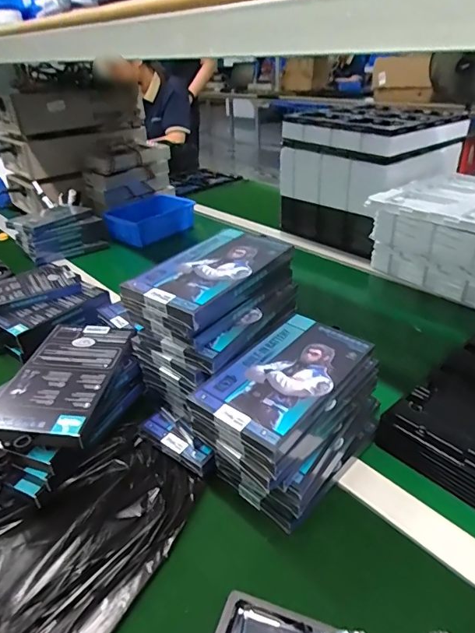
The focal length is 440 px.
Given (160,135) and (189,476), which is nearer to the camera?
(189,476)

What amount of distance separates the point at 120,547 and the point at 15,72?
1.211 meters

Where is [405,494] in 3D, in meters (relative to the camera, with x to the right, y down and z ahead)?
(0.171, 0.181, 0.445)

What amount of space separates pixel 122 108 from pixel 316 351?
95.8 centimetres

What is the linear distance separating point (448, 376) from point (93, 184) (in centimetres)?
90.2

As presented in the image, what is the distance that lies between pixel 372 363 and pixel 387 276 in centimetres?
49.0

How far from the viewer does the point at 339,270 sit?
3.049ft

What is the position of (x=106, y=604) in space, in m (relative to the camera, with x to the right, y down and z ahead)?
(-0.106, 0.234, 0.354)

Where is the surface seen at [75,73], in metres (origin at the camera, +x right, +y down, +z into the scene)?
(-0.444, -0.664, 1.196)

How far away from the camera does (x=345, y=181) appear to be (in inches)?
36.04

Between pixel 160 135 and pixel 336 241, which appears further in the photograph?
pixel 160 135

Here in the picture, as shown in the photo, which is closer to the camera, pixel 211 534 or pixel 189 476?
pixel 211 534

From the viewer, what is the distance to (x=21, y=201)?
1178 mm

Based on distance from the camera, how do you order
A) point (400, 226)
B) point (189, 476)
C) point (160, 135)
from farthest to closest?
point (160, 135), point (400, 226), point (189, 476)

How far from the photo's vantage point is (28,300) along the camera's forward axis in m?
0.689

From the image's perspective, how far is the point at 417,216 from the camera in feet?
2.345

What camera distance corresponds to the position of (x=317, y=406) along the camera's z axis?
1.211 feet

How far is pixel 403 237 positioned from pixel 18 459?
700 millimetres

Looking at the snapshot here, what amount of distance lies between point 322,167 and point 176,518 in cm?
77.0

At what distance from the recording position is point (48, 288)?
73.2 centimetres

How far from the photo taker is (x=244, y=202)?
147.8 centimetres

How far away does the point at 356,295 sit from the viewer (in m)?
0.956

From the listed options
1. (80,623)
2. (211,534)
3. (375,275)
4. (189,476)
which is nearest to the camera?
(80,623)
